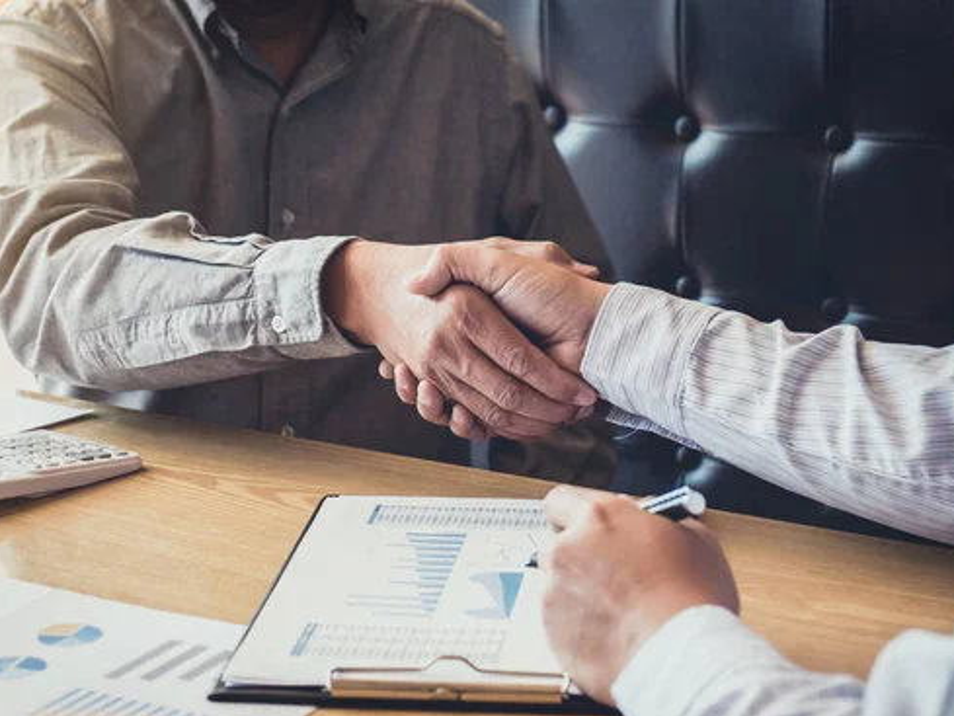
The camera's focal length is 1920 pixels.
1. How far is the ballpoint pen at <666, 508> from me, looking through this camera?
1.082 m
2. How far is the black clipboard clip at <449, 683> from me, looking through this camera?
1.034 m
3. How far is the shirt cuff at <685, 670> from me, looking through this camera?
0.949 m
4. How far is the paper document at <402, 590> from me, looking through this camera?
1.153 m
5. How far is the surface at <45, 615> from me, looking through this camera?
1.137 m
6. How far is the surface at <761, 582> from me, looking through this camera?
1.190 m
